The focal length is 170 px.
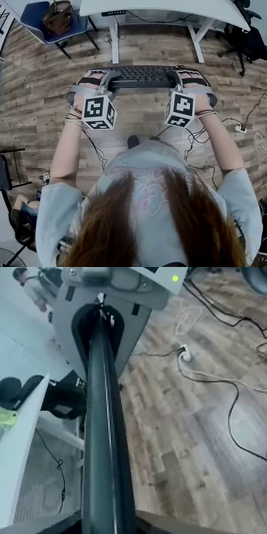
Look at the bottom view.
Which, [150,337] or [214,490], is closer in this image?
[214,490]

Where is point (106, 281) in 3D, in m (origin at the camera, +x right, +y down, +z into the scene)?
(-0.019, -0.108, 0.141)

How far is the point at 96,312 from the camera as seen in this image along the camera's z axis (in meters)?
0.183

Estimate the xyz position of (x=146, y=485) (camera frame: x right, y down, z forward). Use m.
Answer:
(0.106, 0.571, 1.094)

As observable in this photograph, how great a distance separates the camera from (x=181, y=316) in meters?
2.005

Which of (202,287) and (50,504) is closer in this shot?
(50,504)

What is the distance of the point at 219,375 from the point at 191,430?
1.516ft

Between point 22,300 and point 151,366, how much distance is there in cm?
277.3

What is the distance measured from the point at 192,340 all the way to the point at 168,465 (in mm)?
1178

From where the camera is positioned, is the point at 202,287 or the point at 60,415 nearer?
the point at 60,415

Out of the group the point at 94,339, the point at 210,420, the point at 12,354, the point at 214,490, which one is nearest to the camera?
the point at 94,339

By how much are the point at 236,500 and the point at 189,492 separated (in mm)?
260

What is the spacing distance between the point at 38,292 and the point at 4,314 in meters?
0.691

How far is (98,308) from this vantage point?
17.9 centimetres

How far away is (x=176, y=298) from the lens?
2.338 metres

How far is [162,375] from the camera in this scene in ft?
5.349

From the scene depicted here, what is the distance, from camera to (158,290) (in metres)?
0.156

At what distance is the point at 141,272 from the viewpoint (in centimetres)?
12.5

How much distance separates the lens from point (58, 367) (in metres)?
2.471

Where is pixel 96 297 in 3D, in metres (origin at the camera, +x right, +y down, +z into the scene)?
(-0.032, -0.101, 0.154)

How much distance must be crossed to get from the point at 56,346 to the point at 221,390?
2695mm

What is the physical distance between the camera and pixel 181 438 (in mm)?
1158

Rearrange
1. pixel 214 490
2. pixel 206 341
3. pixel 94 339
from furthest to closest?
pixel 206 341, pixel 214 490, pixel 94 339
